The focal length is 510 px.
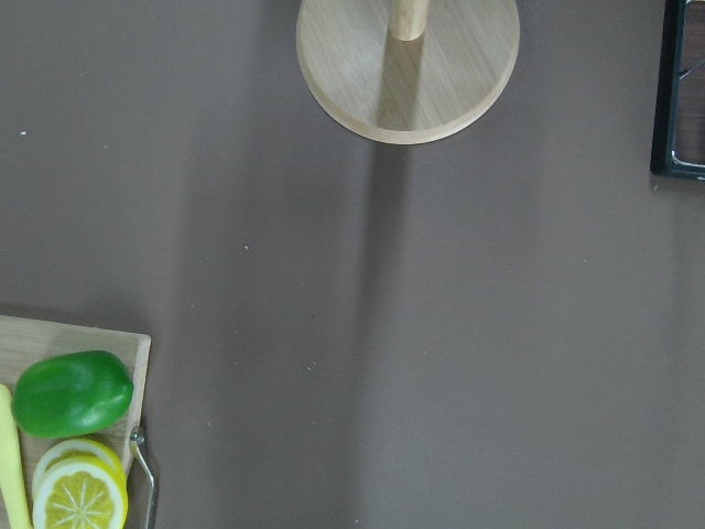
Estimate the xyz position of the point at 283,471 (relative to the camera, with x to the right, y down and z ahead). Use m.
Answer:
(-0.046, 0.136, 0.333)

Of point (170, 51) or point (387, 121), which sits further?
point (170, 51)

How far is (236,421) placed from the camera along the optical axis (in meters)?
0.337

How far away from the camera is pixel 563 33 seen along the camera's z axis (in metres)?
0.345

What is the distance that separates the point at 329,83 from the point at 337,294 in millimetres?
141

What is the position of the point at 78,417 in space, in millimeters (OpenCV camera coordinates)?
(-155, 87, 287)

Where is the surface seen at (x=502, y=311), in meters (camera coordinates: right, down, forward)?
(0.097, 0.032, 0.333)

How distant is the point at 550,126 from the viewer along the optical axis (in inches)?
13.39

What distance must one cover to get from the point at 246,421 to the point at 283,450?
0.031m

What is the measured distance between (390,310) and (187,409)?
150mm

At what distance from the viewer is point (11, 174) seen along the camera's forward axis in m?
0.360

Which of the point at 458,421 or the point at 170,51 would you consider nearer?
the point at 458,421

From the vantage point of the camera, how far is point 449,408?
0.330 meters

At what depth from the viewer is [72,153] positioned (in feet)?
1.174

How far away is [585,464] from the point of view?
323 millimetres

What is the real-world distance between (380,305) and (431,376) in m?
0.056

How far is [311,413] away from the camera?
1.098 ft

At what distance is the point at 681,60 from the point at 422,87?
0.562 feet

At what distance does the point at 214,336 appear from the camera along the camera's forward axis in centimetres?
34.2

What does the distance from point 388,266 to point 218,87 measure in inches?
6.75

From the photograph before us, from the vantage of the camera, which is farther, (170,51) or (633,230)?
(170,51)
